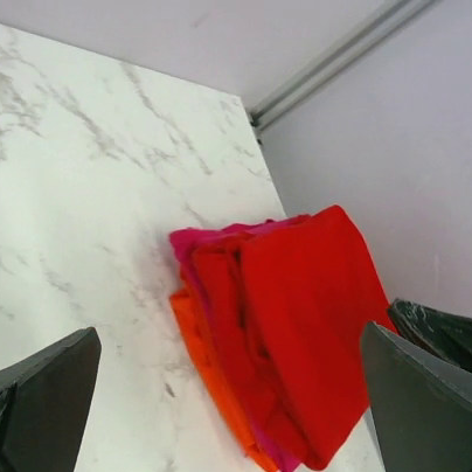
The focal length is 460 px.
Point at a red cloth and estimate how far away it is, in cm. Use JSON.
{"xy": [295, 291], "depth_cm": 42.5}
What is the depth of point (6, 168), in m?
0.347
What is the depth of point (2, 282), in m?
0.316
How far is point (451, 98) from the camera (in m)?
0.537
